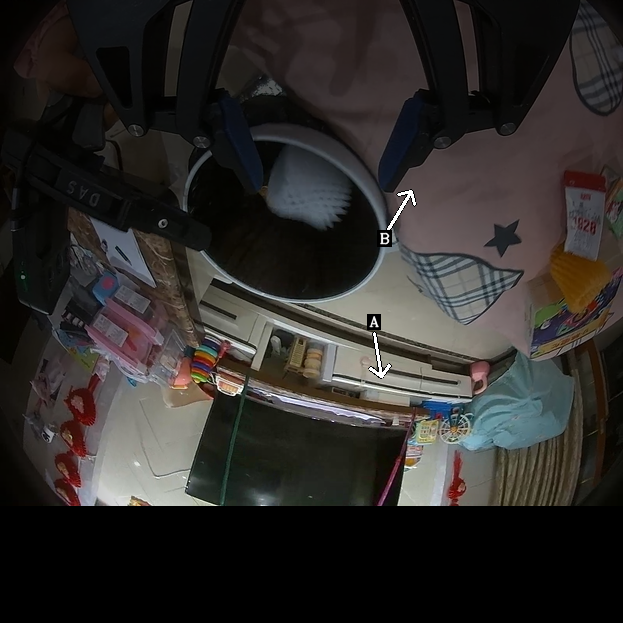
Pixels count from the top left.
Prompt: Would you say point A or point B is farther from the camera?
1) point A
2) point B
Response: 1

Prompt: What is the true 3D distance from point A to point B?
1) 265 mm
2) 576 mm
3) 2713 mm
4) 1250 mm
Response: 4

